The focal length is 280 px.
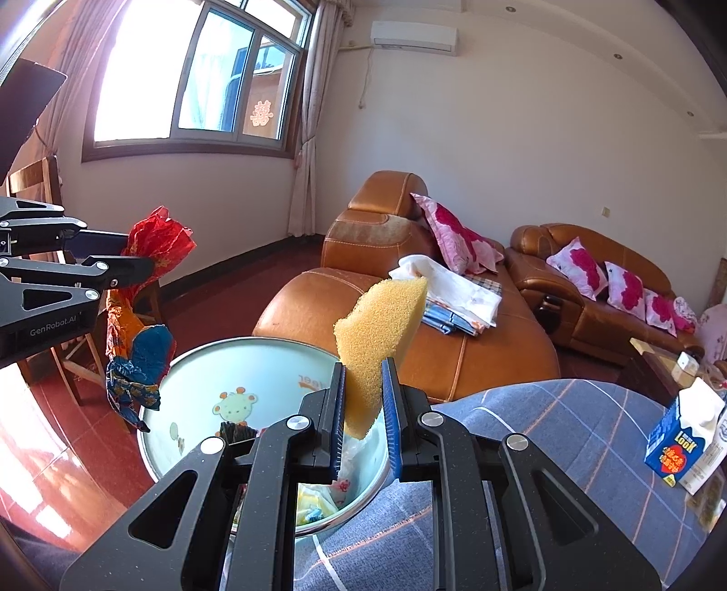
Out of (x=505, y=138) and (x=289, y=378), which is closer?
(x=289, y=378)

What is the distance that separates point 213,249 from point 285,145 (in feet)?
3.707

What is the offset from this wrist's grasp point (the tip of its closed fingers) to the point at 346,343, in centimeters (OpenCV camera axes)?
(-0.7, -1.5, 0.4)

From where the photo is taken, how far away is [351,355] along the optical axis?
0.421 feet

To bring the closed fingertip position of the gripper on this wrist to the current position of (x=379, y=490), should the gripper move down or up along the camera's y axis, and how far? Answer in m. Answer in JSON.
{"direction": "down", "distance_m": 0.096}

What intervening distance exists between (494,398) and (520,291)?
5.009 feet

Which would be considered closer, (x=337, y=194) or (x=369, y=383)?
(x=369, y=383)

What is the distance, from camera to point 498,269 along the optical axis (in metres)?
1.724

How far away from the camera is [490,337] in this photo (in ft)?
2.627

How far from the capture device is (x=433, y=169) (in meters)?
2.255

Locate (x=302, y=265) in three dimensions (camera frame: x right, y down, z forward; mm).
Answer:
(-466, -269, 2271)

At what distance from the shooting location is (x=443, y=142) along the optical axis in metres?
2.139

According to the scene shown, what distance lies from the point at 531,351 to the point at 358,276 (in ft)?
2.279

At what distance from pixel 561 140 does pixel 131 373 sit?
9.678 feet

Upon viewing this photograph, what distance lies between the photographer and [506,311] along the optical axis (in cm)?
101.2

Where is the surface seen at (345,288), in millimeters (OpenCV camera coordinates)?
(-49, -33, 960)

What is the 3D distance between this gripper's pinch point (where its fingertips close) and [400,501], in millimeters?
95

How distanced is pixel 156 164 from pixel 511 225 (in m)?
2.684

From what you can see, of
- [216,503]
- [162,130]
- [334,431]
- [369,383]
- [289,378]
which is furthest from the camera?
[162,130]

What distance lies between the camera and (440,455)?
6.3 cm

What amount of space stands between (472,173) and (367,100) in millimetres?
1189

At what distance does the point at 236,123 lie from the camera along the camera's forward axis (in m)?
1.507

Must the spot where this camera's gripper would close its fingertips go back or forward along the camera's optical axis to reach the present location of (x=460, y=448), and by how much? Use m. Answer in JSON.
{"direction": "back", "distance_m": 0.066}

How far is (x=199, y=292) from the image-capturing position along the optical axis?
160.9 centimetres

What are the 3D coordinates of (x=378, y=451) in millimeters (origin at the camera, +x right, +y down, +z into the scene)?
(16, 132, 216)

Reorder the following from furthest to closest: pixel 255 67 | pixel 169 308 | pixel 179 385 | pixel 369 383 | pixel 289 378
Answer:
pixel 255 67
pixel 169 308
pixel 289 378
pixel 179 385
pixel 369 383
